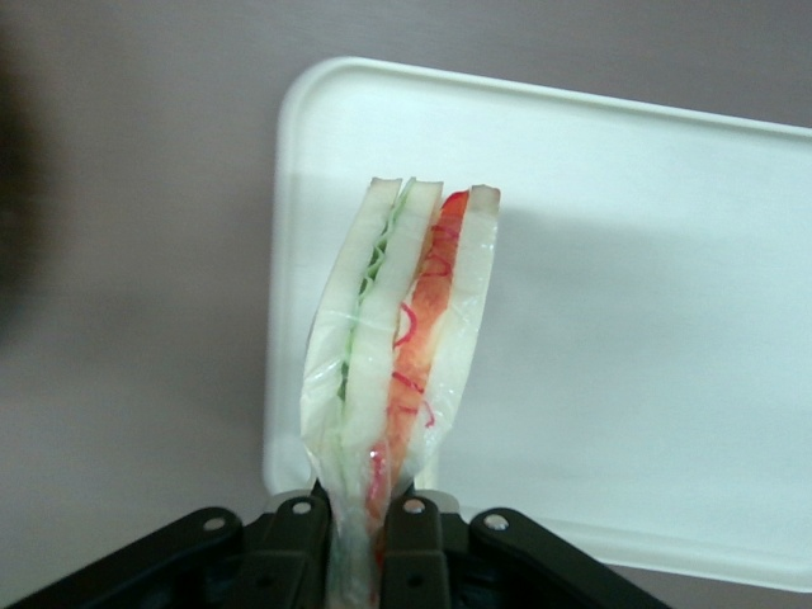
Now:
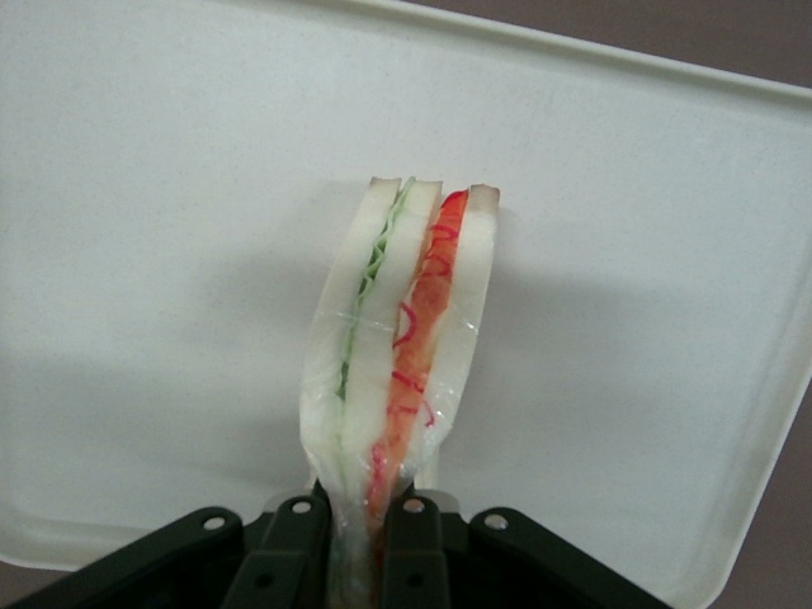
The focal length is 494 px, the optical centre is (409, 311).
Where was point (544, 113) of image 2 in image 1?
[761, 182]
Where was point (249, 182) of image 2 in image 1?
[506, 239]
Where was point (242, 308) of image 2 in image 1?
[489, 335]
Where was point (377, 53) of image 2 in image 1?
[623, 138]
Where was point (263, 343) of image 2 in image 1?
[501, 361]
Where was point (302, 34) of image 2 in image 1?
[564, 125]
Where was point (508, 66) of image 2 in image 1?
[734, 145]
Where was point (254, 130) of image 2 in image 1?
[515, 199]
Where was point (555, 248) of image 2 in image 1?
[753, 289]
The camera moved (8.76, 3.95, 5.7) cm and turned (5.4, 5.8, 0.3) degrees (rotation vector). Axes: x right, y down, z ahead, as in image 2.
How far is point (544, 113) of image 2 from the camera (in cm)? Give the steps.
In image 1: (761, 182)
Lens distortion: small
Corrected for the turn = (761, 182) rotated by (-5.4, -5.8, -0.3) degrees = (684, 236)
Parallax in x = 684 − 544 = 140 px
Pixels from centre = 684 − 409 = 275 px
Depth = (focal length × move right − pixels from centre × move ahead) ÷ parallax = (494 × 8.76 − 275 × 5.7) ÷ 140 = (4327.44 − 1567.5) ÷ 140 = 2759.94 ÷ 140 = 19.7 cm
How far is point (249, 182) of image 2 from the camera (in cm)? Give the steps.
In image 1: (506, 239)
Lens distortion: small
Corrected for the turn = (506, 239) rotated by (-5.4, -5.8, -0.3) degrees = (454, 286)
Parallax in x = 454 − 249 = 205 px
Pixels from centre = 454 − 409 = 45 px
Depth = (focal length × move right − pixels from centre × move ahead) ÷ parallax = (494 × 8.76 − 45 × 5.7) ÷ 205 = (4327.44 − 256.5) ÷ 205 = 4070.94 ÷ 205 = 19.9 cm
